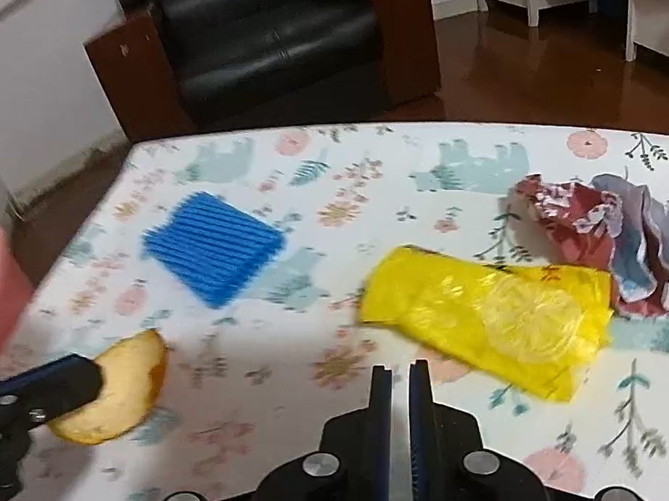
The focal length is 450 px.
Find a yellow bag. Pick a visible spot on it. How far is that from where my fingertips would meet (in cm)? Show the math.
Where the fingertips would meet: at (400, 385), depth ≈ 12.9 cm
Yellow bag: at (530, 325), depth ≈ 15.2 cm
Forward = object depth - fingertip depth = 15.2 - 12.9 = 2.3 cm
Right of the fingertips ≈ 4.6 cm
Down from the fingertips ≈ -1.4 cm
Total distance = √(forward² + right² + down²) = √(2.3² + 4.6² + (-1.4)²) = 5.3 cm
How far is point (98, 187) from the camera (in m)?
1.397
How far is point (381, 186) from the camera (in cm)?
24.9
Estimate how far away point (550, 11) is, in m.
1.776
